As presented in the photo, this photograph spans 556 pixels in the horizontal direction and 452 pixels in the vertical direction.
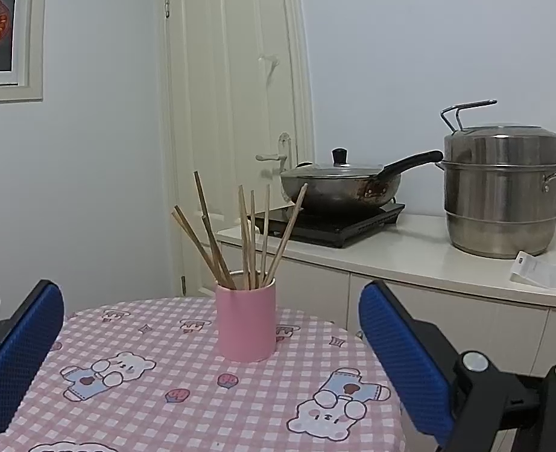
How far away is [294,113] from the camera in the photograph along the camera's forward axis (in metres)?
1.304

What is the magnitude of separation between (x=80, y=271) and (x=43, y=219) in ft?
1.074

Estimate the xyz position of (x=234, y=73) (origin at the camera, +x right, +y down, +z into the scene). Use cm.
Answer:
(-17.2, -63.4, 146.9)

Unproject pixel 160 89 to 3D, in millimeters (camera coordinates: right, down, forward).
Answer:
(-625, -735, 1856)

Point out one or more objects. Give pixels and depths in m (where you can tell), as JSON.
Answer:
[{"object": "white counter", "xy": [424, 260], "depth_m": 0.656}, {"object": "hob", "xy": [339, 226], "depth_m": 0.778}, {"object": "chopsticks", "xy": [243, 236]}, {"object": "steel steamer pot", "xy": [502, 194], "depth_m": 0.586}]

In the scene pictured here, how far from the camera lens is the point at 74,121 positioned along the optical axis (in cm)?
155.1

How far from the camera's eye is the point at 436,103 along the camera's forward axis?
952mm

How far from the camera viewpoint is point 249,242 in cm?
54.2

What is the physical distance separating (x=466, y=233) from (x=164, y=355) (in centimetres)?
57.4

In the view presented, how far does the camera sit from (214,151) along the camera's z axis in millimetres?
1650

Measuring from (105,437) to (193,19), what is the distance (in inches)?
70.05

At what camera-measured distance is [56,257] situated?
1580 mm

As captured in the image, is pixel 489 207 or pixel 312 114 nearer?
pixel 489 207

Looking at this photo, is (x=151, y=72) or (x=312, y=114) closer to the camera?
(x=312, y=114)

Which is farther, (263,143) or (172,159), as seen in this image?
(172,159)

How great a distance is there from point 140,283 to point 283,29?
147.6cm

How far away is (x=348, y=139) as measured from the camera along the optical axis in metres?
1.175

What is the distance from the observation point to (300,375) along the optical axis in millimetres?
446
